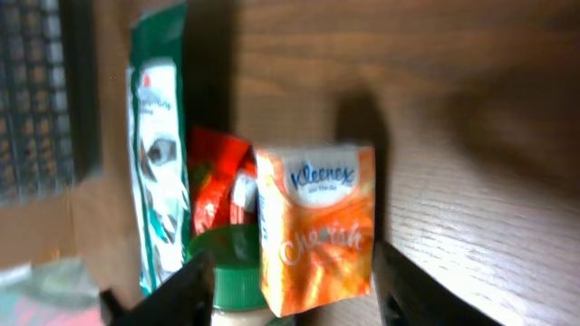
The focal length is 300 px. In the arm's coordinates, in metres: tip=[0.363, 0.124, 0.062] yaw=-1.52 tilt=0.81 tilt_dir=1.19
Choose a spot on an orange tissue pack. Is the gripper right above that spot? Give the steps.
Orange tissue pack: pixel (314, 179)
Where the gripper would land: (374, 225)
Error right in the picture ≈ -0.015 m
Error up in the picture ≈ 0.023 m
Picture right, in the arm's axes = (cos(yaw), sin(yaw)) = (cos(-1.52), sin(-1.52)) = (0.051, -0.999)
Picture up, in the arm's axes = (-sin(yaw), cos(yaw)) = (0.999, 0.051)
Move = error right · picture right + error up · picture up = -0.015 · (0.051, -0.999) + 0.023 · (0.999, 0.051) = (0.022, 0.016) m
New position = tip + move = (0.363, 0.124) + (0.022, 0.016) = (0.385, 0.140) m
Distance to move = √(0.022² + 0.016²) = 0.027 m
Lined up (within 0.02 m)? 0.027 ≥ 0.02, so no
